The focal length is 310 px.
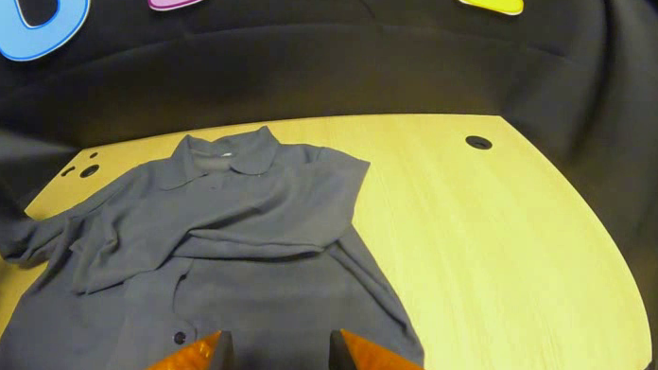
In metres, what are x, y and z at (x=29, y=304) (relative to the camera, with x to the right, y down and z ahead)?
(-0.411, 0.186, 0.233)

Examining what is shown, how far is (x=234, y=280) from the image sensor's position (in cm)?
30.4

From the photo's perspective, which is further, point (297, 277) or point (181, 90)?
point (181, 90)

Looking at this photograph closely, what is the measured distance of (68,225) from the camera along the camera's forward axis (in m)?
0.353

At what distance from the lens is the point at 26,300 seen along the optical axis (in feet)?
0.777

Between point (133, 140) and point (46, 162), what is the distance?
29.4 centimetres

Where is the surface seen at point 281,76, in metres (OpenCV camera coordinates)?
(-0.083, -0.238, 0.545)

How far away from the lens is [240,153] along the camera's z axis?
0.531 metres

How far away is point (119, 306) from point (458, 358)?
367 mm

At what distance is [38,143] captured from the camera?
20.83 inches

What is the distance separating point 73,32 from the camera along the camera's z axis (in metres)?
0.338

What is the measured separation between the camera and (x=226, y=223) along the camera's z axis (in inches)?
14.44

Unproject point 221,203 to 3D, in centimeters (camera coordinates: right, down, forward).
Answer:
(-14.8, 2.9, 39.9)

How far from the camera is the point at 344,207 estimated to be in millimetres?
381

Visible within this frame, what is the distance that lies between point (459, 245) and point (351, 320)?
17.2cm

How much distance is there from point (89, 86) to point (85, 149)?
279 mm

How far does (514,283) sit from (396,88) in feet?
1.533

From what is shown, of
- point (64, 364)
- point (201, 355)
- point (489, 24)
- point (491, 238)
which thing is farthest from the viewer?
point (489, 24)

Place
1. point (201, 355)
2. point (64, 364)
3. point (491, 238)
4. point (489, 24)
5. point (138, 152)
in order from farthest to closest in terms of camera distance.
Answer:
point (138, 152) → point (489, 24) → point (491, 238) → point (64, 364) → point (201, 355)

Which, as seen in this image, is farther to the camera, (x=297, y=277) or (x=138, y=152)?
(x=138, y=152)

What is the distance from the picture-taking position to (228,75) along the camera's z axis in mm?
524

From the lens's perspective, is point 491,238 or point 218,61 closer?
point 491,238

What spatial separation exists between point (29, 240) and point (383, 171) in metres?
0.628
